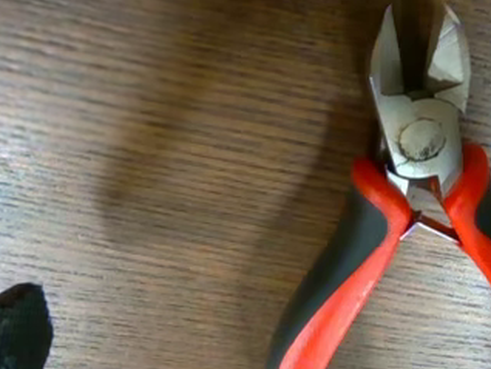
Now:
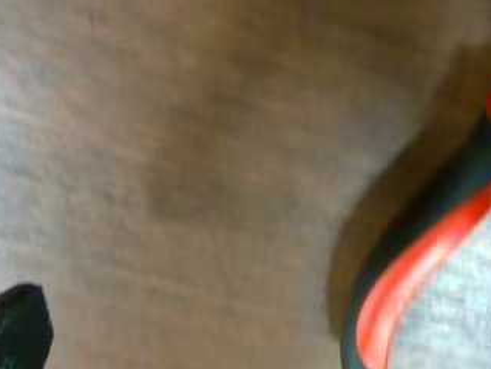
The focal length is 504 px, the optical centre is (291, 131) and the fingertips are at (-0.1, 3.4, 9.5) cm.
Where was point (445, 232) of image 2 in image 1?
[345, 298]
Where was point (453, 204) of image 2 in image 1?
[344, 275]
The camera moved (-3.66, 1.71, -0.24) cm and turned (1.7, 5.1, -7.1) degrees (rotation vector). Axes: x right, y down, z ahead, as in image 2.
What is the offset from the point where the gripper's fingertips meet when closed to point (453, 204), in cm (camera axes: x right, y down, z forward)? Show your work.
Same point in image 1: (344, 275)
Lens distortion: small
Without the rotation = (344, 275) rotated by (-1.7, -5.1, 7.1) degrees = (280, 293)
Parallax in x = 280 − 453 = -173 px
Pixels from centre = 280 − 291 = -11 px
Depth = (focal length × move right − pixels from centre × move ahead) / parallax = (504 × (-3.66) − (-11) × (-0.24)) / (-173) = (-1844.64 − 2.64) / (-173) = -1847.28 / (-173) = 10.7 cm
Right of the camera = (x − centre x) × depth / focal length = (453 − 291) × 10.7 / 504 = 3.4 cm
Down from the camera = (y − centre y) × depth / focal length = (204 − 131) × 10.7 / 504 = 1.5 cm
Offset = (right, down, depth) − fingertips = (3.4, 1.5, 10.7) − (-0.1, 3.4, 9.5) = (3.5, -1.9, 1.2) cm
Between the fingers? no
